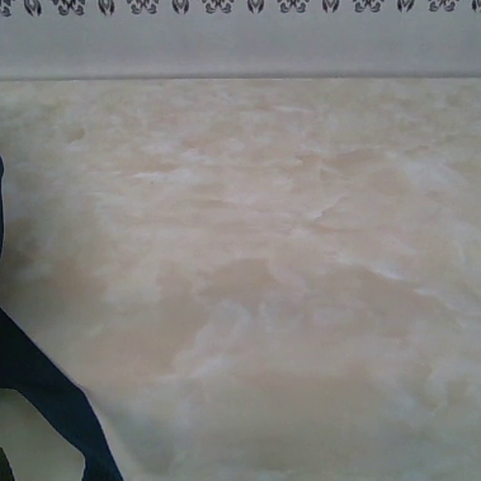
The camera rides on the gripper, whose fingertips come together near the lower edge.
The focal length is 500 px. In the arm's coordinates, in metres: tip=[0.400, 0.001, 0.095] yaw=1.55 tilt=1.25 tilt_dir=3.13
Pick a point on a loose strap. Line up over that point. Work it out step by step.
Loose strap: pixel (76, 419)
Going straight down, the gripper lands: below the picture
Error right in the picture ≈ -0.071 m
Error up in the picture ≈ 0.058 m
Picture right, in the arm's axes = (cos(yaw), sin(yaw)) = (cos(1.55), sin(1.55)) = (0.021, 1.000)
Picture up, in the arm's axes = (-sin(yaw), cos(yaw)) = (-1.000, 0.021)
Move = error right × picture right + error up × picture up = -0.071 × (0.021, 1.000) + 0.058 × (-1.000, 0.021) = (-0.059, -0.070) m
New position = tip + move = (0.400, 0.001) + (-0.059, -0.070) = (0.341, -0.069) m
Distance to move = √((-0.059)² + (-0.070)²) = 0.092 m
Lined up before moving (within 0.02 m)? 0.092 ≥ 0.02, so no
